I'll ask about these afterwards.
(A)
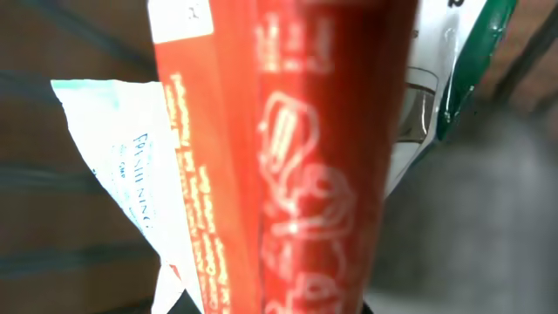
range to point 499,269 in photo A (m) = 0.202
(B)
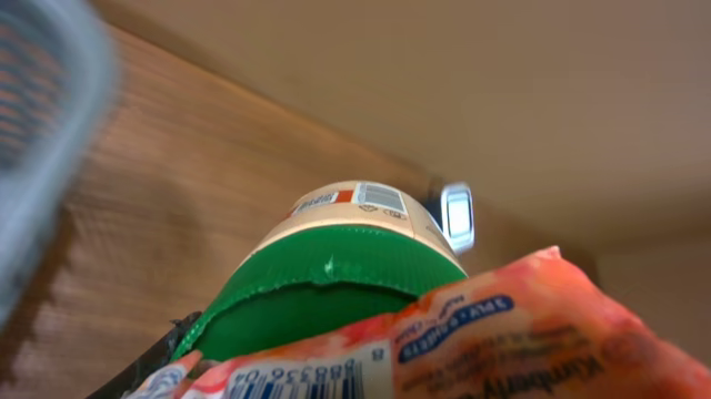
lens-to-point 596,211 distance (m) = 0.801
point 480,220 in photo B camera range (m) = 0.800
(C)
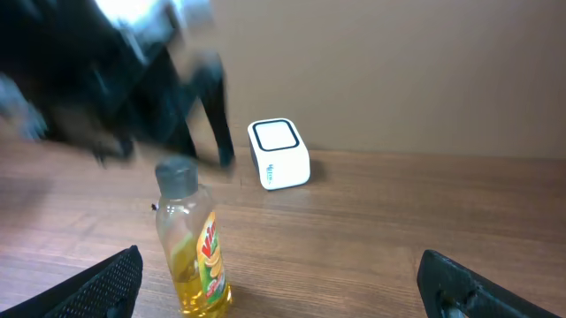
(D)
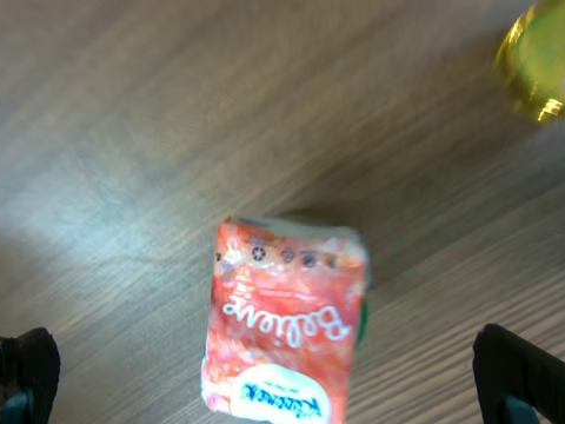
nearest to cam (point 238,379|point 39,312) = point 238,379
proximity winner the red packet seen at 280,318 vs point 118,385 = red packet seen at 280,318
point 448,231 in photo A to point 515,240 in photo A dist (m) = 0.042
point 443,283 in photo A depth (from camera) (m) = 0.213
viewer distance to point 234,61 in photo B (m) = 0.529
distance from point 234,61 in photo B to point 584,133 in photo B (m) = 0.558
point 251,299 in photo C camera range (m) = 0.300
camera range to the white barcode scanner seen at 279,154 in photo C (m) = 0.481
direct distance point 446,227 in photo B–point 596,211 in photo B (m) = 0.417
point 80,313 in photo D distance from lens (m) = 0.264
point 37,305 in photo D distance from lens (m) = 0.267
